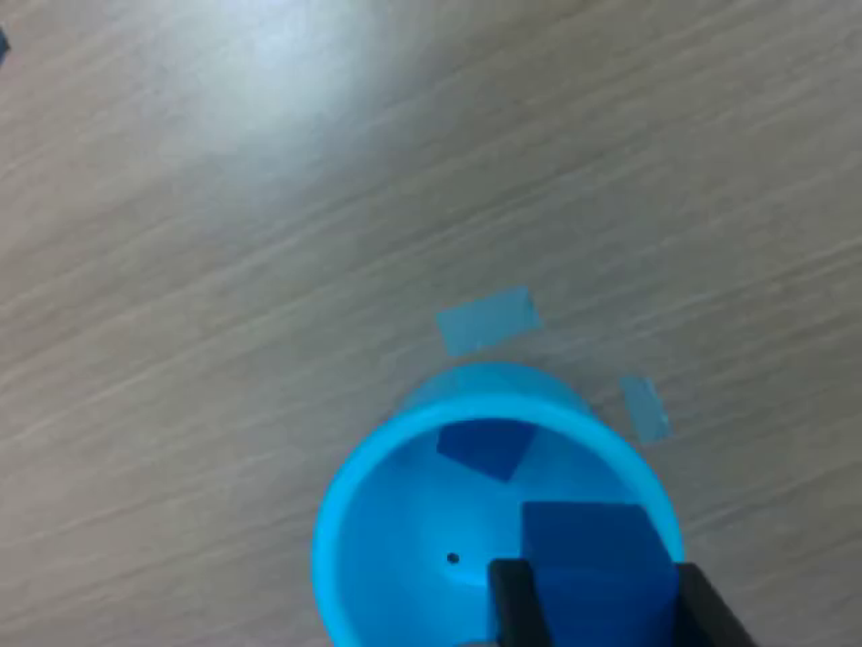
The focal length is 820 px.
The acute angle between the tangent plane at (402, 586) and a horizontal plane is 83 deg.
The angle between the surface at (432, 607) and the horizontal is 87 deg.
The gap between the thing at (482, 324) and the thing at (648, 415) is 0.03 m.
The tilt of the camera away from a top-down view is 12 deg.
